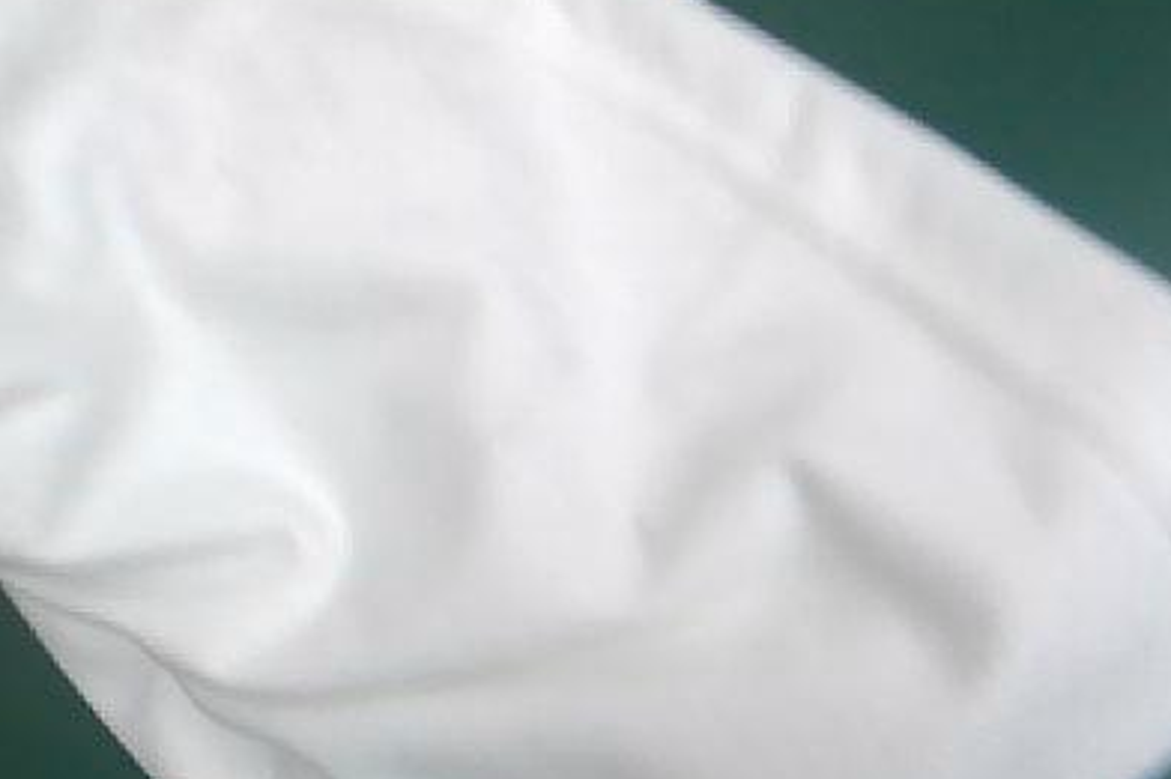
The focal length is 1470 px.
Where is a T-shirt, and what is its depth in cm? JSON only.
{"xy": [506, 529], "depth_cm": 25.6}
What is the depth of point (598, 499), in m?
0.251
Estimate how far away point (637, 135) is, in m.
0.260
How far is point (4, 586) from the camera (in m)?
0.298
